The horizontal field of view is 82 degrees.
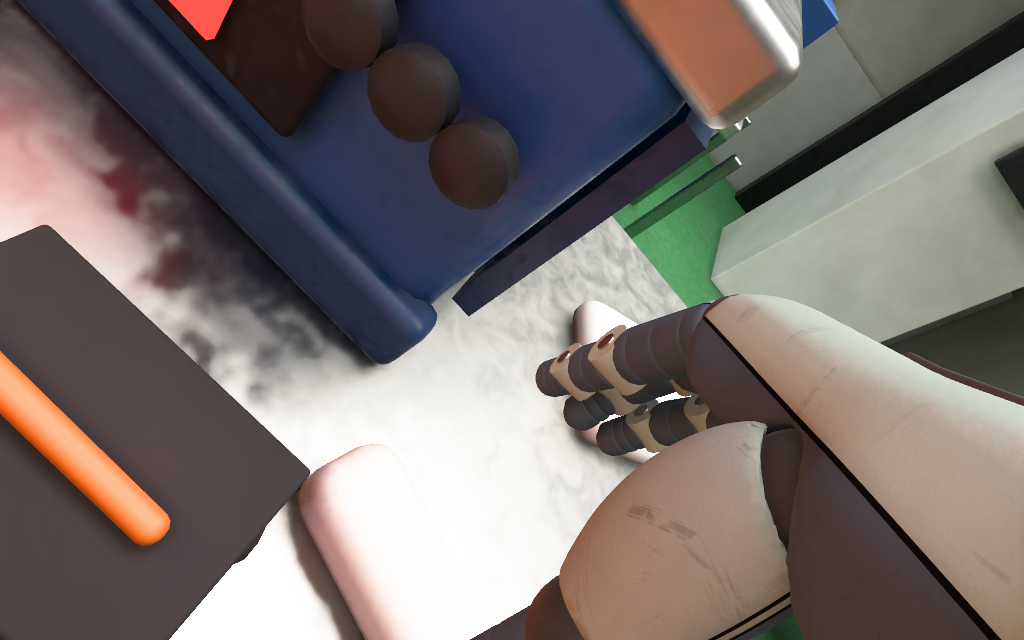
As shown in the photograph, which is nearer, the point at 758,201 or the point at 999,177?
the point at 999,177

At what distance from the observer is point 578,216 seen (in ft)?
1.913

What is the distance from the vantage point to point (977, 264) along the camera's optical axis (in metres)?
3.187

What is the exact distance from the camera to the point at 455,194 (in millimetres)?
470

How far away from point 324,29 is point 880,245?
142.97 inches

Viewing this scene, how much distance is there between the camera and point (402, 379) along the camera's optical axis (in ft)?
2.391

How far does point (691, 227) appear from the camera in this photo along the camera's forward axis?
401.6cm

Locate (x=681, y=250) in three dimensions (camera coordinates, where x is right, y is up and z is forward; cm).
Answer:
(106.5, 43.7, 372.4)

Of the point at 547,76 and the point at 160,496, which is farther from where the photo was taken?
the point at 547,76

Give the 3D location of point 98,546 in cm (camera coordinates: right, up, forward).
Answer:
(-26.8, -14.7, 38.4)

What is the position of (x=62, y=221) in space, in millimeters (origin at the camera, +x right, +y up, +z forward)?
(-414, 91, 546)

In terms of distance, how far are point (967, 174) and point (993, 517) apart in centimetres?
376.9

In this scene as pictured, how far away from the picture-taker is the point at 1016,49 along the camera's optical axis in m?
3.812

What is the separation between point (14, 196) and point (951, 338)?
5955 mm

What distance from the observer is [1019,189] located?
9.427 ft

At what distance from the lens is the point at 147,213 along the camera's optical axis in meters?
0.604

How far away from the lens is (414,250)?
619 millimetres

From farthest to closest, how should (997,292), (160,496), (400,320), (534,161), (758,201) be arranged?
(758,201) > (997,292) > (400,320) > (534,161) > (160,496)

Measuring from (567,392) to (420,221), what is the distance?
0.451 meters

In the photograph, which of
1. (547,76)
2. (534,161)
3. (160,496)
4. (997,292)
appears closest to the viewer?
(160,496)

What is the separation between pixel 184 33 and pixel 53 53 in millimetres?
179

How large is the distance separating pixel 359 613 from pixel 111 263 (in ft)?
1.310

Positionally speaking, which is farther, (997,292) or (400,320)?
(997,292)
